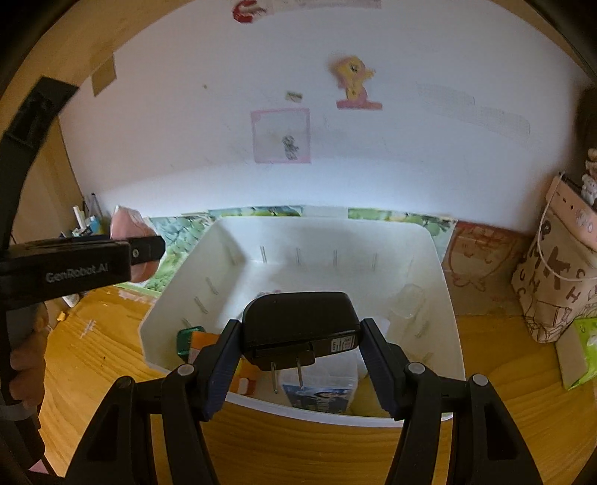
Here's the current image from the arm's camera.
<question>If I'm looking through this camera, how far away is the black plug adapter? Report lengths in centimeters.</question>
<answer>That's 10.7 centimeters.</answer>
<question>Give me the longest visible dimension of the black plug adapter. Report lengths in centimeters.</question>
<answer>That's around 5.7 centimeters.</answer>
